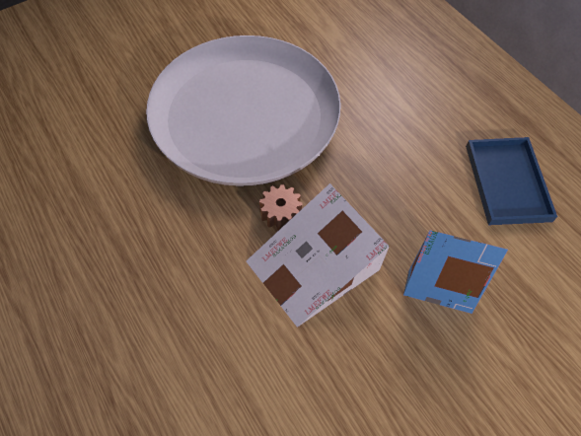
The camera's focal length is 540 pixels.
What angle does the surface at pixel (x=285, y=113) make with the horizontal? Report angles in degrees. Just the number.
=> 0
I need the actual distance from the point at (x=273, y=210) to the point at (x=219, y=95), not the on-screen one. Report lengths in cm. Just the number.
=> 21.2
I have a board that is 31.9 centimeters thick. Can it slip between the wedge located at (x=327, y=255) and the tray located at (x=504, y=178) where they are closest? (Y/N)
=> N
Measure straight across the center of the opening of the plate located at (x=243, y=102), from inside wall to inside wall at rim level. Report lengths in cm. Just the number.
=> 25.2
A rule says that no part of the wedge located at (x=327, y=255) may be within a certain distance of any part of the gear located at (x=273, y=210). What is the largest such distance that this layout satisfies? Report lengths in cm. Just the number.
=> 0.5
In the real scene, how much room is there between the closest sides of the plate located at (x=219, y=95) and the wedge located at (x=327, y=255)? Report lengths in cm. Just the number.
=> 5.3
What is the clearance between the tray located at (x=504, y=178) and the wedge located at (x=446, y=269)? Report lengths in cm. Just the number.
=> 8.9
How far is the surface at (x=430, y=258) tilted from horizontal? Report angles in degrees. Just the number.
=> 73
